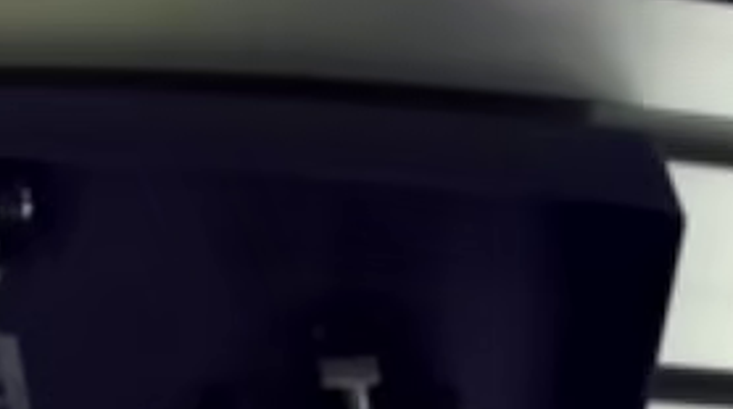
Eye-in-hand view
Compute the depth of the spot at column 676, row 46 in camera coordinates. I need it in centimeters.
15.7 cm
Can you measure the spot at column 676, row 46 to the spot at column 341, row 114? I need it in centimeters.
5.5 cm
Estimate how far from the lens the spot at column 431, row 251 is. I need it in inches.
6.7 in
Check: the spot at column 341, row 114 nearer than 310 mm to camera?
yes
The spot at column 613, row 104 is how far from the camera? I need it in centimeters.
16.3 cm
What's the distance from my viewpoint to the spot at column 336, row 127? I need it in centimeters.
15.0 cm
